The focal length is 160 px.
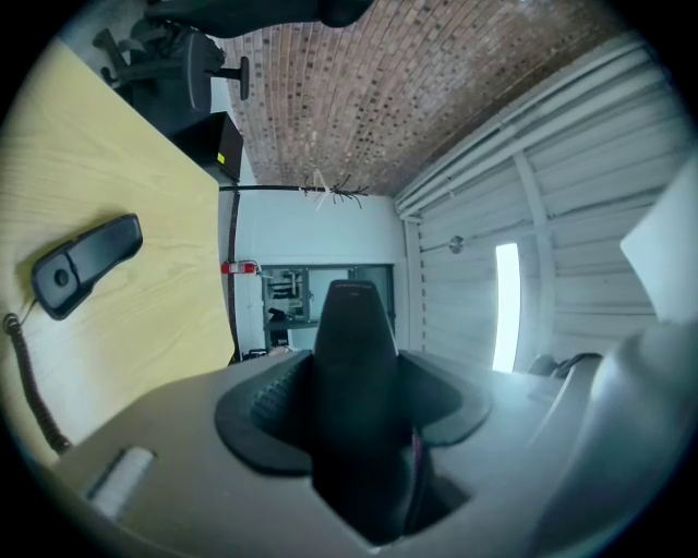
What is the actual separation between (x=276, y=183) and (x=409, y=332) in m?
2.982

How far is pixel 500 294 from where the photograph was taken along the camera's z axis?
3.508 ft

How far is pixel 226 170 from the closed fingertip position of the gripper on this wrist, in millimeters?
1298

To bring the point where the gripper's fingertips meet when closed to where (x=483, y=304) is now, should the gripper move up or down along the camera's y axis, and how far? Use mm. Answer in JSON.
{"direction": "down", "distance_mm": 293}

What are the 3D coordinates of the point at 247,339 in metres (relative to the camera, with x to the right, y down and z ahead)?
(-1.417, 0.900, 1.919)

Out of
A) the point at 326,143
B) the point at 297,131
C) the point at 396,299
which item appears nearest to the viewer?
the point at 297,131

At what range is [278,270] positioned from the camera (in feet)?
7.527

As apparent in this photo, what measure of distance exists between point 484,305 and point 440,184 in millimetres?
1478

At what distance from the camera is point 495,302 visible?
137.2 cm

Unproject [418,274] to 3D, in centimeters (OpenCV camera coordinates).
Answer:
(107.2, 1.3, 253.3)

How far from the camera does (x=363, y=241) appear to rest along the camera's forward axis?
2468 millimetres

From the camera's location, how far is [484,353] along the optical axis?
1435 millimetres

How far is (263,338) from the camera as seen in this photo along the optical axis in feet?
6.682

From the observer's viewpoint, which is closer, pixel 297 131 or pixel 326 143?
pixel 297 131

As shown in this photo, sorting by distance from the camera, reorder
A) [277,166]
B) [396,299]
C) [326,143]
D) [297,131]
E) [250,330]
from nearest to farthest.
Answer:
[297,131]
[326,143]
[277,166]
[250,330]
[396,299]

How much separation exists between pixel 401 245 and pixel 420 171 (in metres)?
1.175

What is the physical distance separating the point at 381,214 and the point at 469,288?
1.705 metres

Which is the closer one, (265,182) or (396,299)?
(265,182)

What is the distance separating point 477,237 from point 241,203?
3.078 meters

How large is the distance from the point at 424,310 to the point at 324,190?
2.236 m

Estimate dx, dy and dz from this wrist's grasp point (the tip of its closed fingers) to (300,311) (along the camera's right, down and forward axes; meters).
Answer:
(-0.770, 0.513, 2.243)

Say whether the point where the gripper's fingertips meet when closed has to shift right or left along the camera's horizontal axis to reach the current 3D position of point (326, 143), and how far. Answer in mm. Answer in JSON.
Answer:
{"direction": "left", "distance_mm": 259}

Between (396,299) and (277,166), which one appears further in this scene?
(396,299)

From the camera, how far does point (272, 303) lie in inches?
88.24

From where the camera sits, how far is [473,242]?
1624mm

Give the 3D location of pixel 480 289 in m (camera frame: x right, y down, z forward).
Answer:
(1.440, 0.181, 1.560)

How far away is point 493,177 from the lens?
1.266 meters
